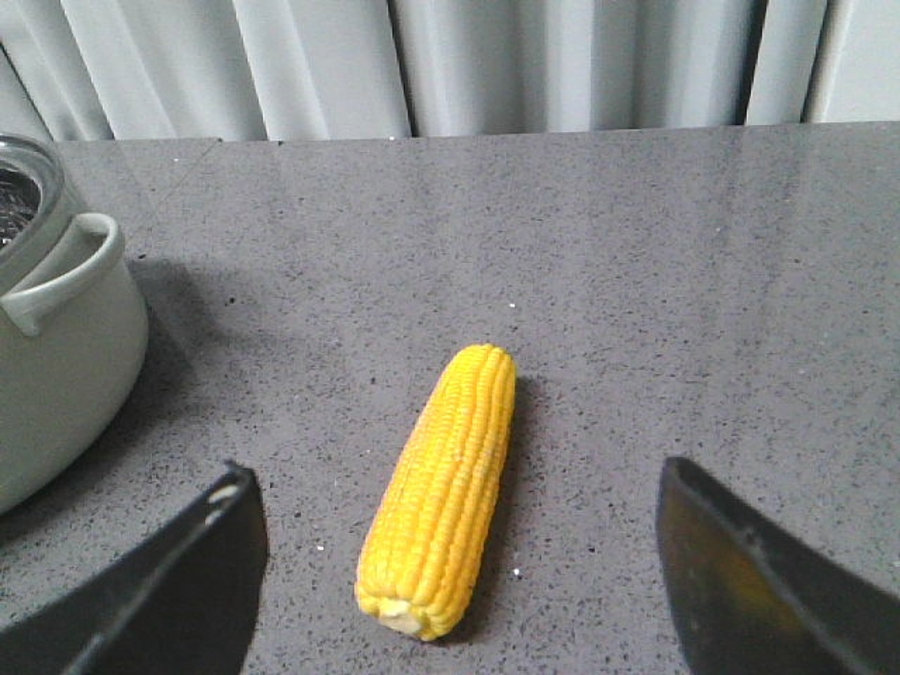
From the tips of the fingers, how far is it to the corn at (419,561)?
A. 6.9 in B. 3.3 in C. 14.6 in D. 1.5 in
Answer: A
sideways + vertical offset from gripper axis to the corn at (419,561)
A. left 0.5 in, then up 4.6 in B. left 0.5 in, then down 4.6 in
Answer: B
